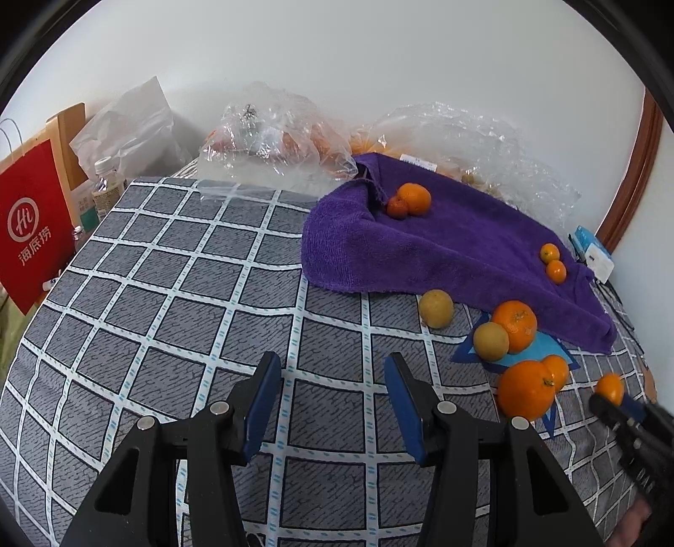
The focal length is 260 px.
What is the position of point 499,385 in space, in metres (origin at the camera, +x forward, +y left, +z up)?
(0.131, -0.106, -0.060)

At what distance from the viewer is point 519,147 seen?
0.34m

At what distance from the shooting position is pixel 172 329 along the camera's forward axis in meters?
0.13

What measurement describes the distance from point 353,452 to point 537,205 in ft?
1.73

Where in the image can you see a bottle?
[108, 181]

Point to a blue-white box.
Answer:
[594,253]

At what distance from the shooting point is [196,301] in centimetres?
14.4

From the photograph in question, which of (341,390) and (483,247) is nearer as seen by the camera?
(341,390)

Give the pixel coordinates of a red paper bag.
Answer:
(32, 227)

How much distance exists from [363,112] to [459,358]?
427mm

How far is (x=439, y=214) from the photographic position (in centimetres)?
28.3

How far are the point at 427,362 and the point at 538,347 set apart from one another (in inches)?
5.04

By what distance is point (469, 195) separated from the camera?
0.31m

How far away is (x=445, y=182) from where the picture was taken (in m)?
0.31

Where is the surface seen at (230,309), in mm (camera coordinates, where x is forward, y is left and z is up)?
(146, 61, -11)

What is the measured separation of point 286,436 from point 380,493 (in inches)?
2.03

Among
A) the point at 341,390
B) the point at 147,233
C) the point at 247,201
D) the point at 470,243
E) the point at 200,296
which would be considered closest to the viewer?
the point at 341,390

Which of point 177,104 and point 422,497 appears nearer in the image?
point 422,497

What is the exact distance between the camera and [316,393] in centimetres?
12.1

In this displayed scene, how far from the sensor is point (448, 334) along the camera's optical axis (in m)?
0.16
